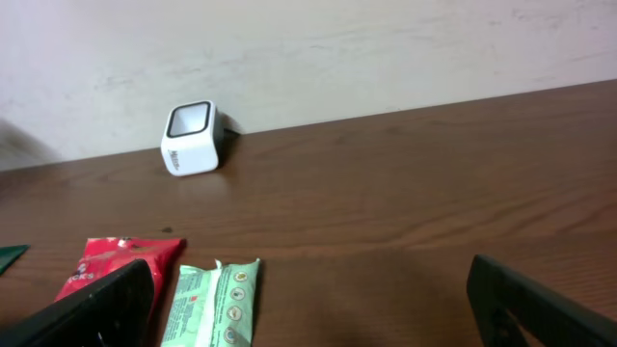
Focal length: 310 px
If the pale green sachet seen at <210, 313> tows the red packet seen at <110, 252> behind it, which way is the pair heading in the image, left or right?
Right

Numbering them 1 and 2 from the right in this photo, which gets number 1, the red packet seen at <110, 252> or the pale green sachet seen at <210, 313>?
The pale green sachet

